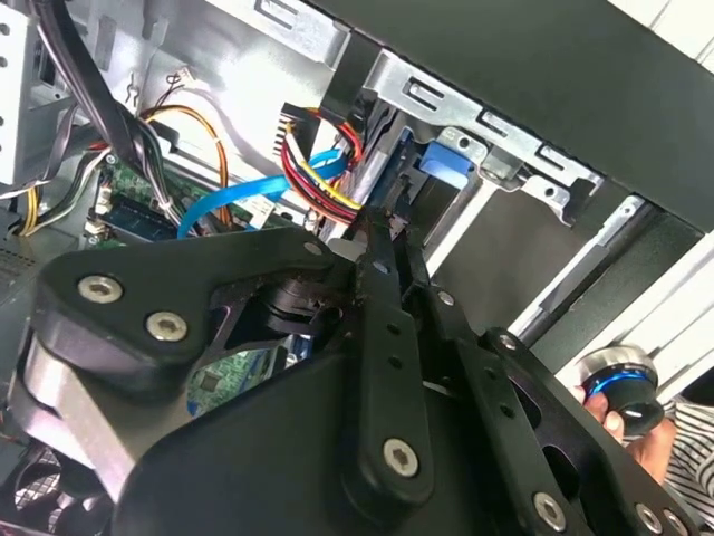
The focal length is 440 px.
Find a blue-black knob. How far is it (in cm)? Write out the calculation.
Location: (619, 385)
Opposite edges: (610, 346), (633, 436)
Apparent size = sqrt((633 - 610)^2 + (436 - 346)^2) = 93 px
True size ≈ 7.8 cm
Depth = focal length * true size / apparent size = 440 * 7.8 / 93 = 36.9 cm
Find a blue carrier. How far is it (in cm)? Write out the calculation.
Location: (449, 164)
Opposite edges: (424, 154), (467, 175)
Apparent size = sqrt((467 - 424)^2 + (175 - 154)^2) = 48 px
True size ≈ 1.6 cm
Depth = focal length * true size / apparent size = 440 * 1.6 / 48 = 14.7 cm
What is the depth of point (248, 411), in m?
0.07
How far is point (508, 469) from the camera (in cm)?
6.9
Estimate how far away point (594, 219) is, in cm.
14.8
